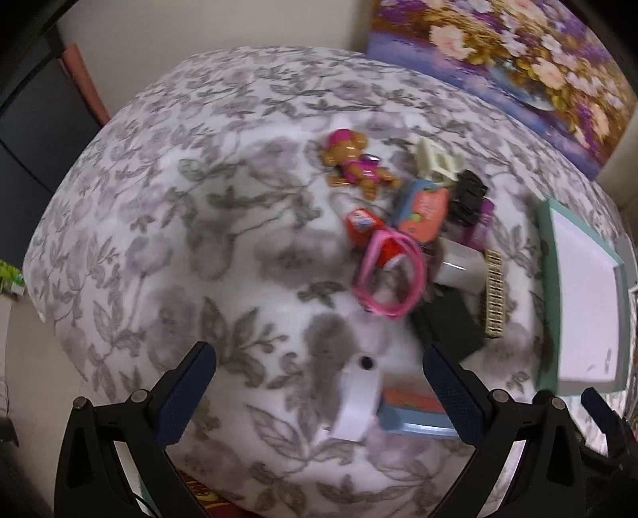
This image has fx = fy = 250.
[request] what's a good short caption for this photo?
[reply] small items on a floral cloth
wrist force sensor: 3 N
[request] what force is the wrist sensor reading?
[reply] 3 N
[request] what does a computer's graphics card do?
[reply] it handles the work of drawing images and video for the screen.
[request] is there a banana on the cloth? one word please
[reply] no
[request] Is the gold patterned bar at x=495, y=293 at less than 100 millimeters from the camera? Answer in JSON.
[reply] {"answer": false}
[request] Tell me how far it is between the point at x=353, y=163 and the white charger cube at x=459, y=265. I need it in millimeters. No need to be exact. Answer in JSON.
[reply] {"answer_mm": 127}
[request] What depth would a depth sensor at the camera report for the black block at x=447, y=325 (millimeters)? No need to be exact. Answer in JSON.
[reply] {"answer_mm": 154}
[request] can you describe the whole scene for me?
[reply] a round surface covered in a grey and white floral cloth holds a cluster of small things, including a pink ring and a little brown bear-like figure. a tray with a greenish rim sits on the right, and a colourful flower picture is behind it. black gripper arms reach in from the bottom.
